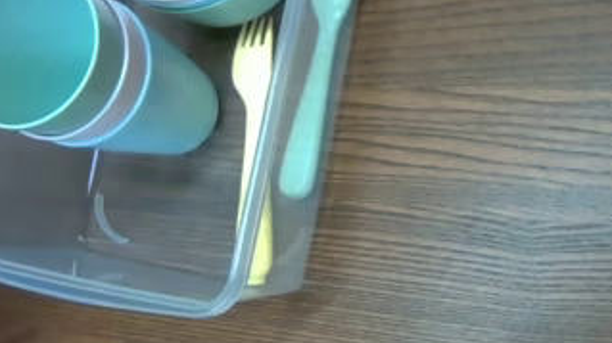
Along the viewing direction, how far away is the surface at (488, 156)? 33.7cm
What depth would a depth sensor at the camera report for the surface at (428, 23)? 36.6cm
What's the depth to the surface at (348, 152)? 37.0cm
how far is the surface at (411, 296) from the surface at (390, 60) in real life 13.8cm
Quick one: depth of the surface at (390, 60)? 37.1cm
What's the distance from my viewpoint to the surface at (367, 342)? 34.4cm
